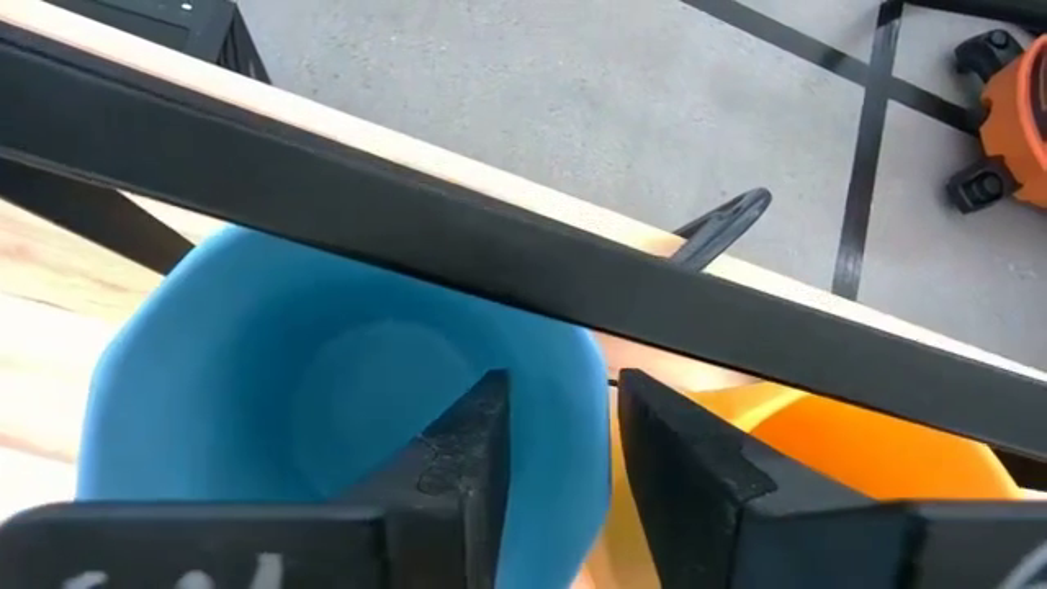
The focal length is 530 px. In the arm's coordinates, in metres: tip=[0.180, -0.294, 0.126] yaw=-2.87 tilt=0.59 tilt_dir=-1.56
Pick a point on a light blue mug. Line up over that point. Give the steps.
Light blue mug: at (296, 354)
Spot straight below the gripper: (572, 389)
Error right in the picture ≈ -0.061 m
Error up in the picture ≈ 0.009 m
Picture right, in the arm's axes = (cos(yaw), sin(yaw)) = (cos(-2.87), sin(-2.87)) = (-0.963, -0.268)
Picture up, in the arm's axes = (-sin(yaw), cos(yaw)) = (0.268, -0.963)
Move = error right × picture right + error up × picture up = -0.061 × (-0.963, -0.268) + 0.009 × (0.268, -0.963) = (0.061, 0.008) m
Target = tip + move = (0.180, -0.294) + (0.061, 0.008) = (0.241, -0.286) m
Length of the move = √(0.061² + 0.008²) = 0.062 m
Lined up before the move (within 0.02 m)? 0.062 ≥ 0.02, so no
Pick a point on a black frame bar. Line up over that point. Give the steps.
Black frame bar: at (110, 128)
Spot straight below the gripper: (572, 389)
Error right in the picture ≈ -0.062 m
Error up in the picture ≈ 0.023 m
Picture right, in the arm's axes = (cos(yaw), sin(yaw)) = (cos(-2.87), sin(-2.87)) = (-0.963, -0.268)
Picture up, in the arm's axes = (-sin(yaw), cos(yaw)) = (0.268, -0.963)
Move = error right × picture right + error up × picture up = -0.062 × (-0.963, -0.268) + 0.023 × (0.268, -0.963) = (0.066, -0.006) m
Target = tip + move = (0.180, -0.294) + (0.066, -0.006) = (0.246, -0.300) m
Length of the move = √(0.066² + (-0.006)²) = 0.066 m
Lined up before the move (within 0.02 m)? 0.066 ≥ 0.02, so no
